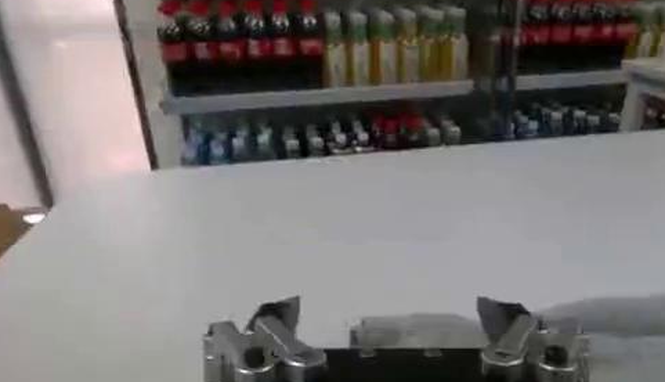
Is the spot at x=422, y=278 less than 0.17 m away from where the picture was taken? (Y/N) N.
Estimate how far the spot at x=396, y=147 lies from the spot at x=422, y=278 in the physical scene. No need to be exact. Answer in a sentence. From the spot at x=422, y=278 to the spot at x=396, y=147 it is 1.1 m.
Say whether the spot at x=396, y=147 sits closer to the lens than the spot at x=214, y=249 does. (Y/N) N.
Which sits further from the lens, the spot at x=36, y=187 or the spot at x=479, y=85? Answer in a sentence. Between the spot at x=479, y=85 and the spot at x=36, y=187, the object deeper in the scene is the spot at x=36, y=187.
